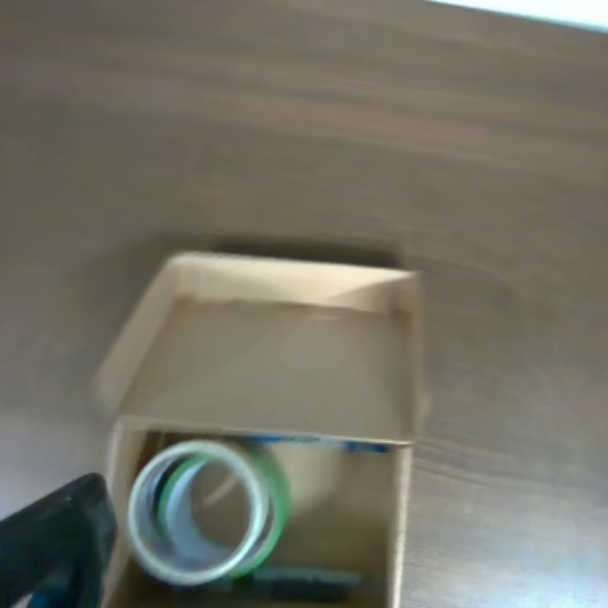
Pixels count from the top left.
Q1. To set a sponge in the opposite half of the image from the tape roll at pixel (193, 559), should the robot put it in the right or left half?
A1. right

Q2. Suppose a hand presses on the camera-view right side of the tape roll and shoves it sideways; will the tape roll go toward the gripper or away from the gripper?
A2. away from the gripper

